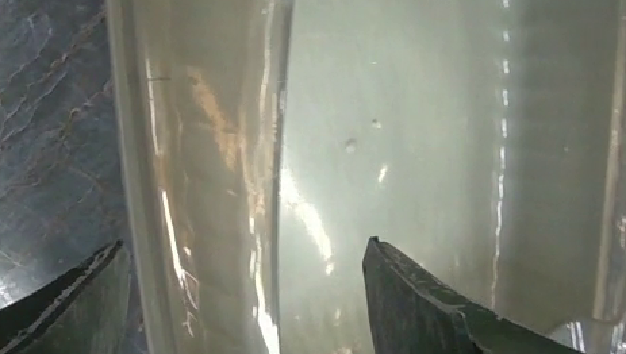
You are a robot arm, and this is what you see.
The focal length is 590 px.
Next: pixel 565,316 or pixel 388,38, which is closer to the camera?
pixel 388,38
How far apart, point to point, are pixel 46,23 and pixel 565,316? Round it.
34 cm
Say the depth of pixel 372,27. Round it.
31 cm
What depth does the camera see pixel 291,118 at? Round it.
29 cm
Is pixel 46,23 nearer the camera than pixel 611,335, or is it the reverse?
pixel 46,23
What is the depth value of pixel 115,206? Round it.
26 cm
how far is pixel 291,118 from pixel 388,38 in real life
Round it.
7 cm
